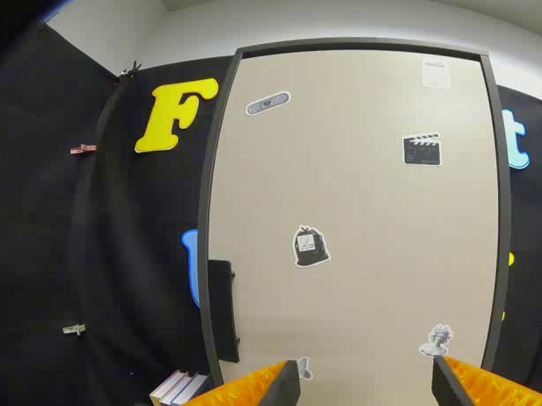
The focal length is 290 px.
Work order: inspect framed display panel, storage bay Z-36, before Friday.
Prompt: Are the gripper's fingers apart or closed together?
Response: Apart

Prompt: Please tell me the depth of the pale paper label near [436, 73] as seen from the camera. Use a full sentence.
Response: From the viewpoint of this photo, the pale paper label near [436, 73] is 0.294 metres away.

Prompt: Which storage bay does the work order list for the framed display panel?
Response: The work order lists storage bay Z-36.

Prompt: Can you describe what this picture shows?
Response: A large beige panel with a dark frame and several stickers on it stands in front of black fabric with colourful letters, with orange gripper fingers at the bottom edge.

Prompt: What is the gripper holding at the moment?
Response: Nothing

